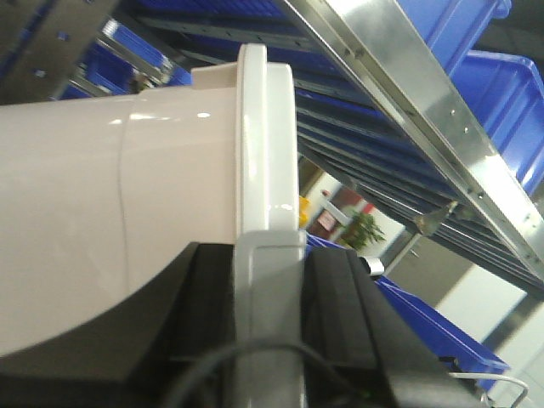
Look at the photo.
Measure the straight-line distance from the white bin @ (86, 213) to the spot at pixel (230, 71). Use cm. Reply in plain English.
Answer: About 6.8 cm.
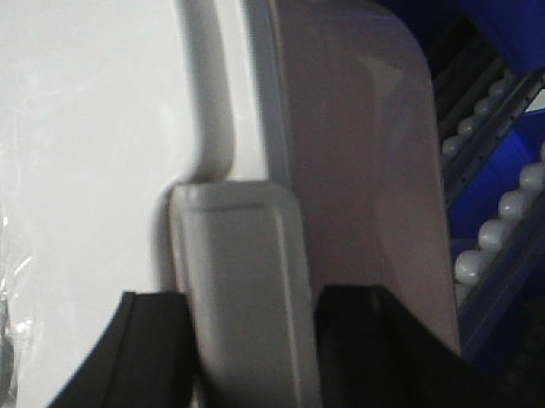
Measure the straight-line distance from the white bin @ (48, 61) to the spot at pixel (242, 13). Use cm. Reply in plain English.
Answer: About 5.0 cm.
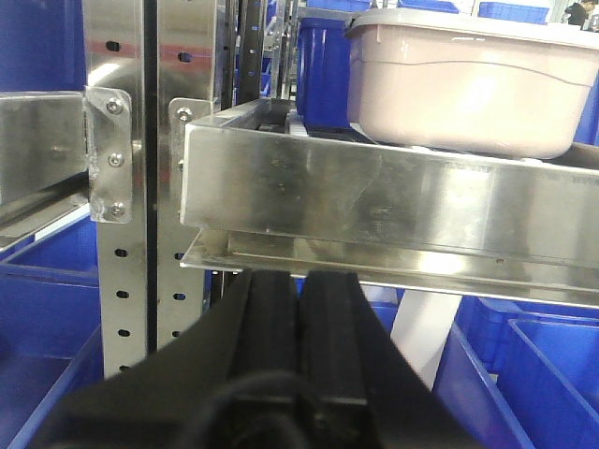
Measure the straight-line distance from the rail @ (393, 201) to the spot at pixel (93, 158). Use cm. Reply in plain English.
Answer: About 25.3 cm.
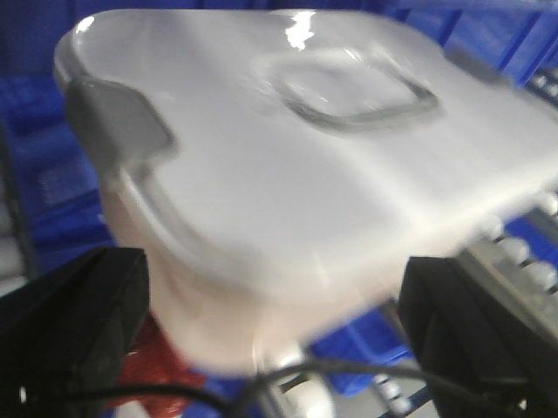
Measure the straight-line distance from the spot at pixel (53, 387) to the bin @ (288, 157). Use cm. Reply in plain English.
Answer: About 13.4 cm.
